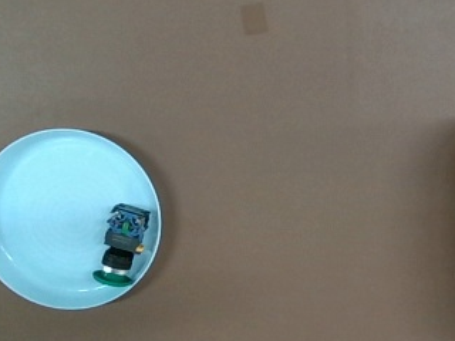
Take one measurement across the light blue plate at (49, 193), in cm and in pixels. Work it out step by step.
Physical span ≈ 18.3 cm
Opposite edges: (66, 130), (66, 309)
Apparent span = 309 − 130 = 179 px
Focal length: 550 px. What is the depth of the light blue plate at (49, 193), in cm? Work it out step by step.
Depth = focal length × physical span ÷ apparent span = 550 × 18.3 ÷ 179 = 56.2 cm
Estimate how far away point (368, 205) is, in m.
0.584
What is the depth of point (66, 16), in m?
0.544
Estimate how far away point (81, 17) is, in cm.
54.5
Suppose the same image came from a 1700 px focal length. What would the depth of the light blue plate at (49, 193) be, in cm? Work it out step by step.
Depth = focal length × physical span ÷ apparent span = 1700 × 18.3 ÷ 179 = 173.8 cm
